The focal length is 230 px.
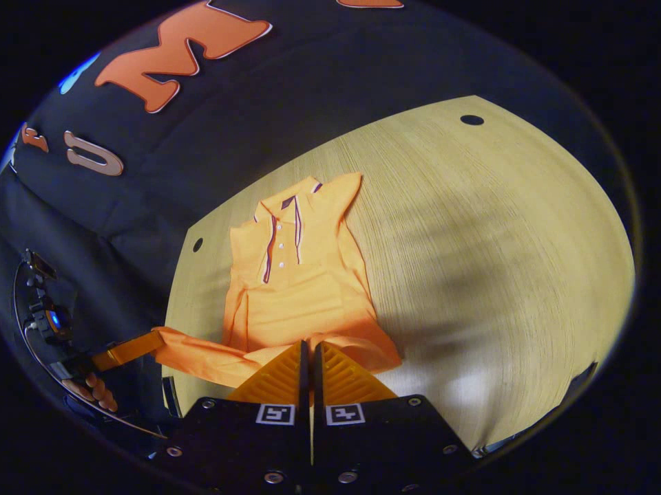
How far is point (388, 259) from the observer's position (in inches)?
11.00

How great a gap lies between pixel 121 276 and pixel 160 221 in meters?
0.352

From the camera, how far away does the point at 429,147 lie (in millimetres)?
344

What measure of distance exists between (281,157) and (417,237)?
453 mm

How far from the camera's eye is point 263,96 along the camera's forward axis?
0.361 metres

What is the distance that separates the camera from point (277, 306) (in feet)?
1.046

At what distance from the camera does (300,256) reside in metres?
0.348

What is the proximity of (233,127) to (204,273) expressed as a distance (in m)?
0.428

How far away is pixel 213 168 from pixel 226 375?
592 mm

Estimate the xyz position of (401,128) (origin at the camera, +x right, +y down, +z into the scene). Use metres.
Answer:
(0.168, -0.305, 0.414)

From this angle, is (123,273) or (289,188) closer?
(289,188)

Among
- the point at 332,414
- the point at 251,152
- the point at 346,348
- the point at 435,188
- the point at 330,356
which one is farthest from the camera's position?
the point at 251,152

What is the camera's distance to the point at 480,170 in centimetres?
26.7

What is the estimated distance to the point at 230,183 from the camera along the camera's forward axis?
601 millimetres

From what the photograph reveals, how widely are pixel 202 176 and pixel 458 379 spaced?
756 mm

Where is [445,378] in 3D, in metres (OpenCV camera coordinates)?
(0.125, 0.151, 0.168)

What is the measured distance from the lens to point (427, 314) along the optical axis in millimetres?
218

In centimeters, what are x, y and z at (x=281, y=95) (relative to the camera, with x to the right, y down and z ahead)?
(-9.5, -38.3, 36.9)

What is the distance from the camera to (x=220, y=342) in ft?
1.117

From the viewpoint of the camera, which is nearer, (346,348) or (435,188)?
(346,348)

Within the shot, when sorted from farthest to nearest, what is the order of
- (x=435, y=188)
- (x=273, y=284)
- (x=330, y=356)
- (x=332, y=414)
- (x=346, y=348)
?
(x=273, y=284) > (x=435, y=188) > (x=346, y=348) > (x=330, y=356) > (x=332, y=414)

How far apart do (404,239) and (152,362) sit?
132.2 cm

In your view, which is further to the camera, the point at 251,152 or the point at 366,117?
the point at 251,152
